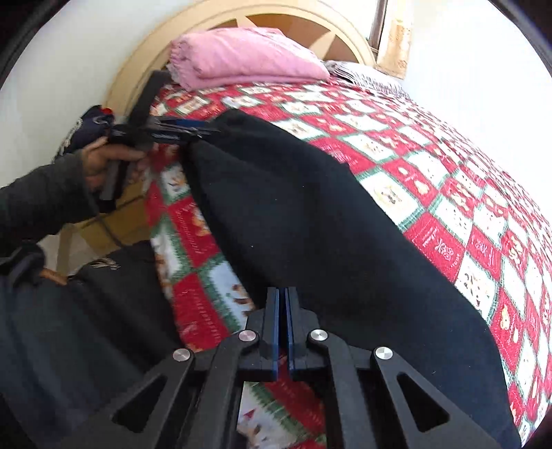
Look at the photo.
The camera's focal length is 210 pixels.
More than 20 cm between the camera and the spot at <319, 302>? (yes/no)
No
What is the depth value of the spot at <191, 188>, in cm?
~25 cm
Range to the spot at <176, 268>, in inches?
~8 in
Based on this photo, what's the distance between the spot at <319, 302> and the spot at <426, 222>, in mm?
~199 mm
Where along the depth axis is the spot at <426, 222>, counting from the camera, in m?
~0.23 m
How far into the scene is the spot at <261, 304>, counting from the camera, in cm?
~16 cm
